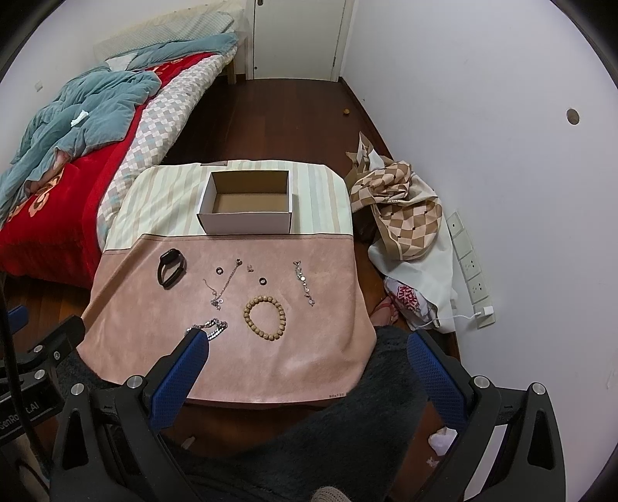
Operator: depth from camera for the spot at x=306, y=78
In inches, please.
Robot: 74.1 inches.
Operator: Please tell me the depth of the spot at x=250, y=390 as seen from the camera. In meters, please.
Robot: 0.342 meters.
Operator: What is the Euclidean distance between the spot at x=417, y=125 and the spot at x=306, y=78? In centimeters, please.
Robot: 161.8 centimeters.
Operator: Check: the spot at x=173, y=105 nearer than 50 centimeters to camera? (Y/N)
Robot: N.
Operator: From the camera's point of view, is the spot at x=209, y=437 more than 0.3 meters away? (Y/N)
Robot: Y.
